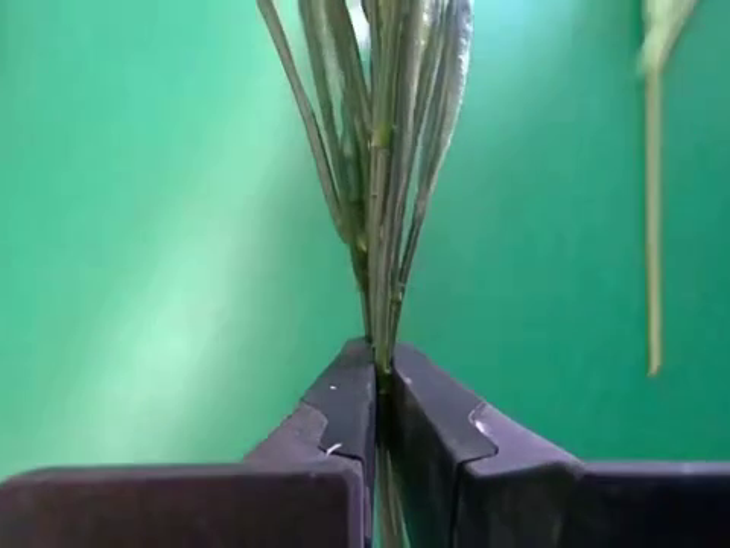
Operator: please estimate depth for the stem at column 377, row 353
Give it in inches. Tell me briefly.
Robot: The distance from the camera to the stem at column 377, row 353 is 3.8 in.
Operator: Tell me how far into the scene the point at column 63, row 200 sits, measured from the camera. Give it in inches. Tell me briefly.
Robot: The point at column 63, row 200 sits 8.9 in from the camera.
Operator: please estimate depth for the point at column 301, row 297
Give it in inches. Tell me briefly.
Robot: The camera sees the point at column 301, row 297 at a depth of 9.2 in.
